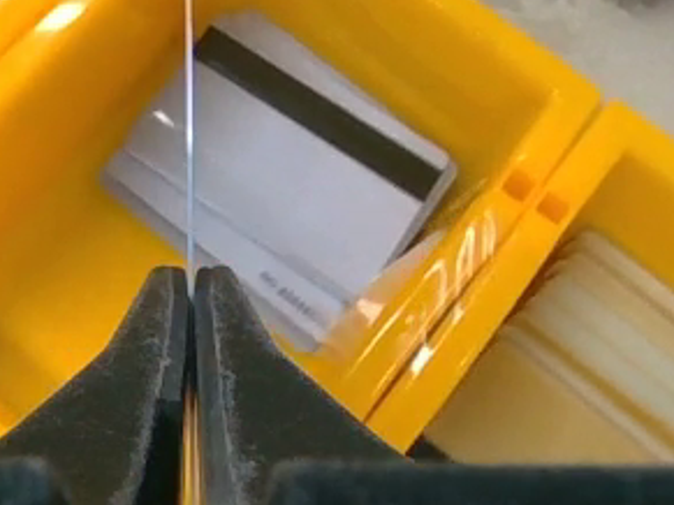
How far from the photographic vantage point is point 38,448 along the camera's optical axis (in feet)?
0.26

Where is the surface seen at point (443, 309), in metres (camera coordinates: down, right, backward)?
(0.013, 0.023, -0.236)

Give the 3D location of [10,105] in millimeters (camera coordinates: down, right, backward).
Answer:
(-35, -79, -232)

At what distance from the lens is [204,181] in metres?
0.30

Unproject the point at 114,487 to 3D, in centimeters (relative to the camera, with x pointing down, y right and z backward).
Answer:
(1.7, -1.6, -7.2)

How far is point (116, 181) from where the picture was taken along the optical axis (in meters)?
0.30

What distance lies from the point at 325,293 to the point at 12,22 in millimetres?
120

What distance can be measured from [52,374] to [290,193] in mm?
89

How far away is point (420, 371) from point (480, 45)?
0.08 meters

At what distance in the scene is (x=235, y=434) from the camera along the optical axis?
0.09 meters

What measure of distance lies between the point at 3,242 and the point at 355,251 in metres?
0.11

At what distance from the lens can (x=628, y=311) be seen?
0.29 metres

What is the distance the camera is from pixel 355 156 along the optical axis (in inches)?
12.17

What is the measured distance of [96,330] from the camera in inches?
11.67

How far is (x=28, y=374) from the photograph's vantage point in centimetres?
29.0

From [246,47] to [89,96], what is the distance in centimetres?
6.0

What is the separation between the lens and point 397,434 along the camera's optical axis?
22.7 cm

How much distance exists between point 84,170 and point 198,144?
3.6 cm
